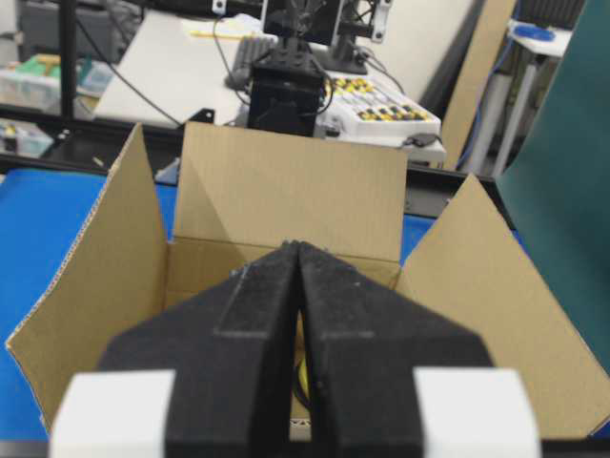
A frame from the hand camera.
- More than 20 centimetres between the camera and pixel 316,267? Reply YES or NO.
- NO
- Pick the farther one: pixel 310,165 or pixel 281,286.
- pixel 310,165
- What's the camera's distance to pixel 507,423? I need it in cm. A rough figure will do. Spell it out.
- eight centimetres
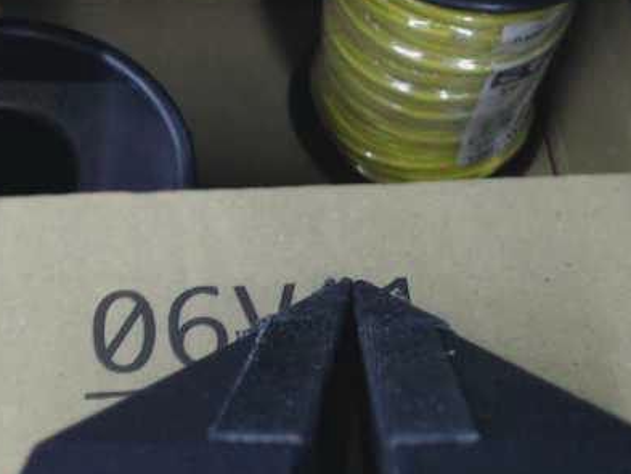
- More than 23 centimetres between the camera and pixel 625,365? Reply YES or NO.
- NO
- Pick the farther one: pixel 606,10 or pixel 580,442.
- pixel 606,10
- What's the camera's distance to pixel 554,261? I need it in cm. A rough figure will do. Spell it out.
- eighteen centimetres
